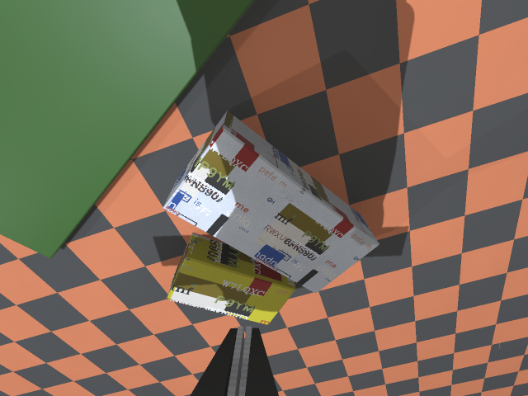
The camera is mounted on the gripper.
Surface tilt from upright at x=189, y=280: 90 deg
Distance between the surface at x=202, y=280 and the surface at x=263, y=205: 58 mm
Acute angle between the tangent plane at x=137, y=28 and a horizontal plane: 0 deg
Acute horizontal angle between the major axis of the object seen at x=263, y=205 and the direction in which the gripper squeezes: 41 deg
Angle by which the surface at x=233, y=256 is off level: 90 deg
